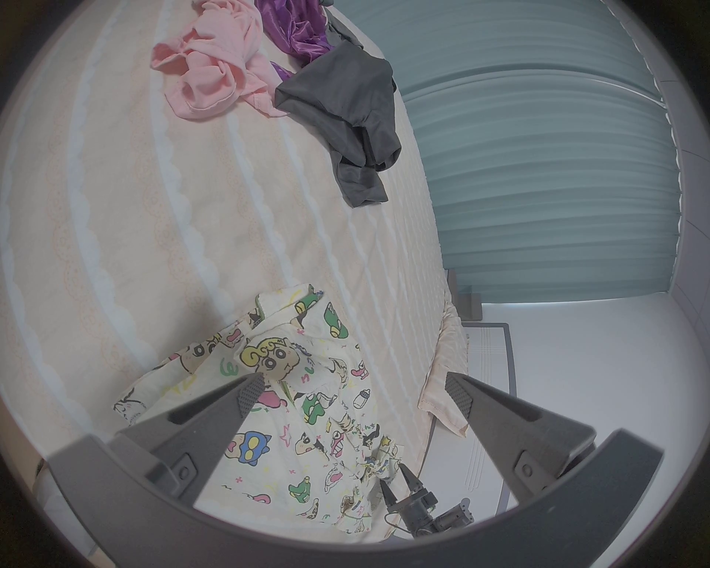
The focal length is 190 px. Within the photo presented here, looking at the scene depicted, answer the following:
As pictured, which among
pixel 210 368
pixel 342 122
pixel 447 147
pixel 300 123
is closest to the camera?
pixel 210 368

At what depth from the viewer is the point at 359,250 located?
329 mm

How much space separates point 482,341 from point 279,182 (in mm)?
1490

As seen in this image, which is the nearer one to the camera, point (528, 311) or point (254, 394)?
point (254, 394)

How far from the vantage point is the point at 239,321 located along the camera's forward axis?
0.16 meters

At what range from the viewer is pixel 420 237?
717 millimetres

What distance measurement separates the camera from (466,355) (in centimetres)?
108.6

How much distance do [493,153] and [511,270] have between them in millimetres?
907

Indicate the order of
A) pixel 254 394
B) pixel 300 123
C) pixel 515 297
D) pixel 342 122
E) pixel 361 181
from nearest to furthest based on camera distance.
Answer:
pixel 254 394 < pixel 300 123 < pixel 342 122 < pixel 361 181 < pixel 515 297

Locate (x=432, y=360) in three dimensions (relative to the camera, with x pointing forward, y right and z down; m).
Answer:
(0.786, 0.350, 0.340)

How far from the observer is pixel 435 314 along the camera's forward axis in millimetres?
877

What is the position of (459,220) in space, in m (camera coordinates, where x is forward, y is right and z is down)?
(1.304, 0.797, -0.483)

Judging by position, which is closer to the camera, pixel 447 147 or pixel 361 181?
pixel 361 181

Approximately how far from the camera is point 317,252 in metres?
0.24

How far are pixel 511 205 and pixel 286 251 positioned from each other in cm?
154.4

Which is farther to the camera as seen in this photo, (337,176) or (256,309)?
(337,176)

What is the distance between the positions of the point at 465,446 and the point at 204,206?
48.26 inches

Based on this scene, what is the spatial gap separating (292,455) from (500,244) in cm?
168.5

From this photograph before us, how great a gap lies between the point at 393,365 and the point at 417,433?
20.13 inches

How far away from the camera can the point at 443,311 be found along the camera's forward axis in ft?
3.39

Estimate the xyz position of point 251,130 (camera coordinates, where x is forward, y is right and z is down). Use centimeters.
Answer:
(16.2, -11.4, -17.1)

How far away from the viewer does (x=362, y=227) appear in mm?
342

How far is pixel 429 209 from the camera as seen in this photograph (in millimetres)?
971
